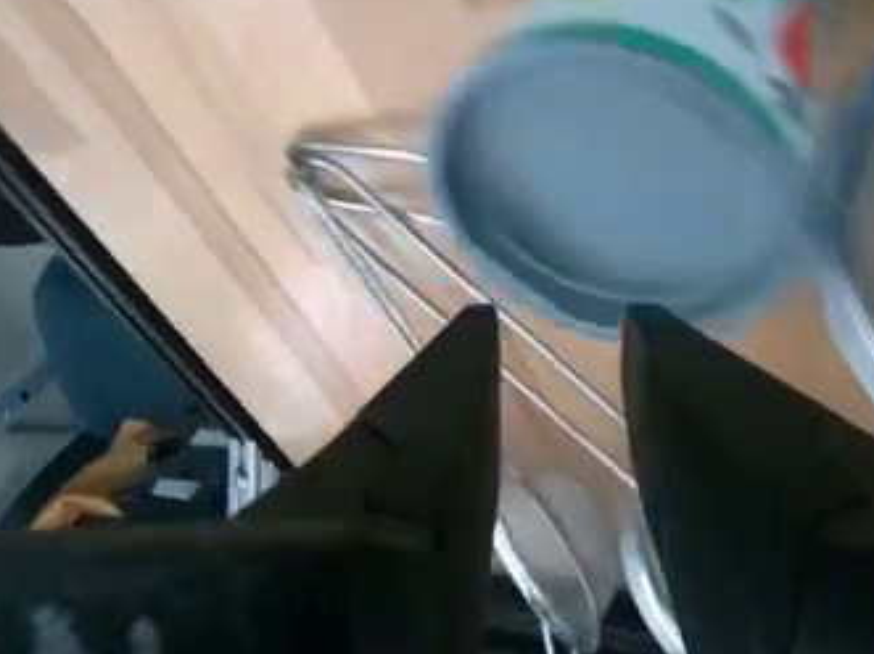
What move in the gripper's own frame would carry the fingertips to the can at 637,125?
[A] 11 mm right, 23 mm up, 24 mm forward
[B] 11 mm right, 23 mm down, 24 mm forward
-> A
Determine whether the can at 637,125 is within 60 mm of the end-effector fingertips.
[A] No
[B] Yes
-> B
